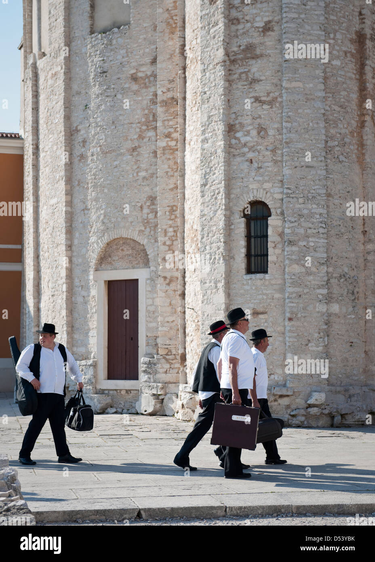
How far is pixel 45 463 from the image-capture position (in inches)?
711

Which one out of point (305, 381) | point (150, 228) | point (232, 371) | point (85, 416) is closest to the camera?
point (232, 371)

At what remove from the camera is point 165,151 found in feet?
105

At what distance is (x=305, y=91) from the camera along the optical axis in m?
27.5

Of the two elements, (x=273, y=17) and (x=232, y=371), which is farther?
(x=273, y=17)

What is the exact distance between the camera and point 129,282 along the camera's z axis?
33687mm

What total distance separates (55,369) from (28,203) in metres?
22.6

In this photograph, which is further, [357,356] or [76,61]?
[76,61]

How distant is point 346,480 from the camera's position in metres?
15.3

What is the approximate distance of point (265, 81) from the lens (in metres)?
28.0

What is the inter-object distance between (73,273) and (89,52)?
5607 millimetres

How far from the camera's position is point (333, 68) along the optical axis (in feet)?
92.1

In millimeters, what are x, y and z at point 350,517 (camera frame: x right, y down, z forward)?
(1456, 2118, 12430)

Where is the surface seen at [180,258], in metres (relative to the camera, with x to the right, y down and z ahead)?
(-0.16, -0.51, 31.11)

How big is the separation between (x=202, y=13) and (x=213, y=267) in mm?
5453

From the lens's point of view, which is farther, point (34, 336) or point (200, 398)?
point (34, 336)

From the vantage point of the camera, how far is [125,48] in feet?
111

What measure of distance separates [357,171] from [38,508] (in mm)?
17938

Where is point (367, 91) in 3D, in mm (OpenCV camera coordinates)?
(3774, -3960, 29047)

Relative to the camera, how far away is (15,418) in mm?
30172

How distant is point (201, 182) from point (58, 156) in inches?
332

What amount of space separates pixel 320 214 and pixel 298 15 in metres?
4.01

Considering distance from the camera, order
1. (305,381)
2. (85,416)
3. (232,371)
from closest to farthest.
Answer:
(232,371) < (85,416) < (305,381)
